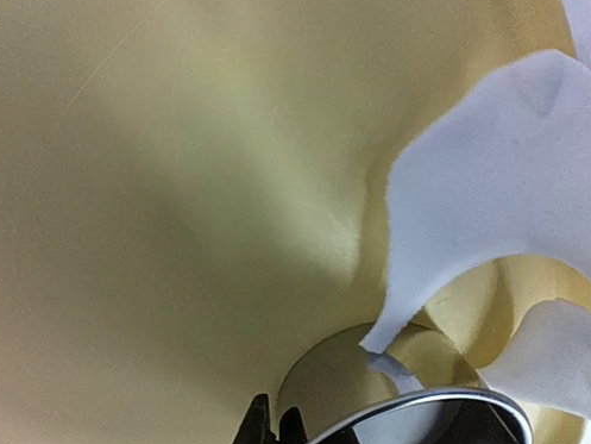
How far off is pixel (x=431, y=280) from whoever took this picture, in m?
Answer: Roughly 0.089 m from the viewpoint.
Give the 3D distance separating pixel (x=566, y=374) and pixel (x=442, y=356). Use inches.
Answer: It's about 1.3 in.
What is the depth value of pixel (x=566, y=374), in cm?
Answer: It's about 8.0 cm away.
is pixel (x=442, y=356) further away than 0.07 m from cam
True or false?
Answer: True.
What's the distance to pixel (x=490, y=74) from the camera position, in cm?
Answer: Maybe 8.7 cm.
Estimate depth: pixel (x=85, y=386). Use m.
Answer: Looks like 0.097 m.
